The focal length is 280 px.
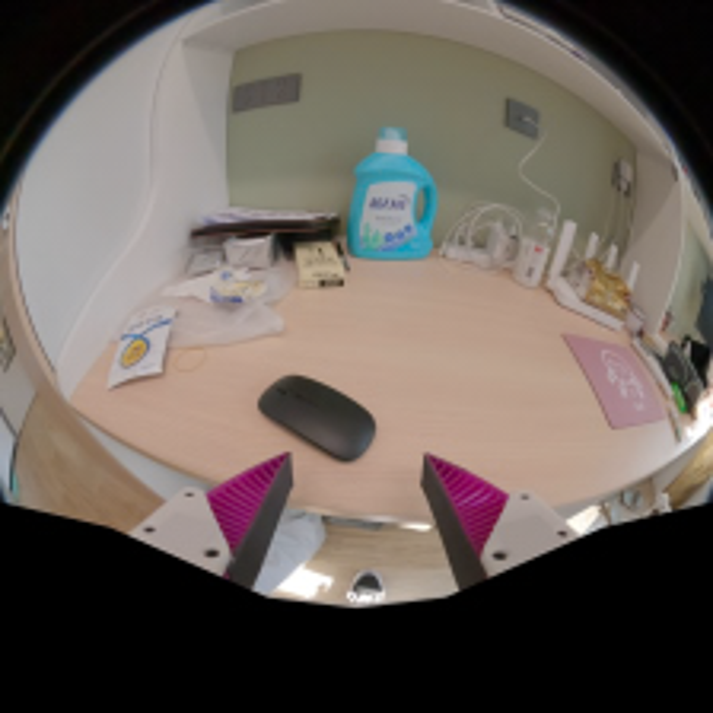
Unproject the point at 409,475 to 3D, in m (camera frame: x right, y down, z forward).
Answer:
(0.044, 0.101, 0.216)

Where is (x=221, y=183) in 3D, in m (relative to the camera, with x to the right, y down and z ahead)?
(-0.335, -0.426, 0.526)

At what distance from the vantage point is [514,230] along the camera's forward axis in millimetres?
525

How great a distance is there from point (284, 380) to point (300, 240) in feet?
1.189

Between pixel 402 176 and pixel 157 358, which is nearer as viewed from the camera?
pixel 157 358

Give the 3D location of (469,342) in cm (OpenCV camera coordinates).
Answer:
(15.3, -1.8, 35.7)

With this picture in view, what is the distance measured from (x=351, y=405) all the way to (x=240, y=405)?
0.368 ft

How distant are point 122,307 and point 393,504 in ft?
1.597

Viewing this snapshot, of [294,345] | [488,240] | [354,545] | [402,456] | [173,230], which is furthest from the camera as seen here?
[354,545]

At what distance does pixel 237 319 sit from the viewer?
0.338 meters

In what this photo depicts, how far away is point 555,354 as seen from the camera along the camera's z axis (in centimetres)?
35.0

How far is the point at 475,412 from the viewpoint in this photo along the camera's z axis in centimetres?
26.8

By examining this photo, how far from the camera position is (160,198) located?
0.353 m

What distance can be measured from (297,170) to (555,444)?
2.309 ft

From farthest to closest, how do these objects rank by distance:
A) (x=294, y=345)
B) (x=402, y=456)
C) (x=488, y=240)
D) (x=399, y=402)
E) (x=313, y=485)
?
(x=488, y=240) > (x=294, y=345) > (x=399, y=402) > (x=402, y=456) > (x=313, y=485)

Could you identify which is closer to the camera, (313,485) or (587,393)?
(313,485)

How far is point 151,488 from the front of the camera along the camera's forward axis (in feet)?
1.293

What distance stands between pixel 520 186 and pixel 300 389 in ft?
2.155

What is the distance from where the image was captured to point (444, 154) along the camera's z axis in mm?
472

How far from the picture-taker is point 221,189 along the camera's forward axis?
0.535 metres

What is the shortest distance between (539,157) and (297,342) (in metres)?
0.688

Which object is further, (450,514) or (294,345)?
(294,345)

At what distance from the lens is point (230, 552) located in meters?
0.065
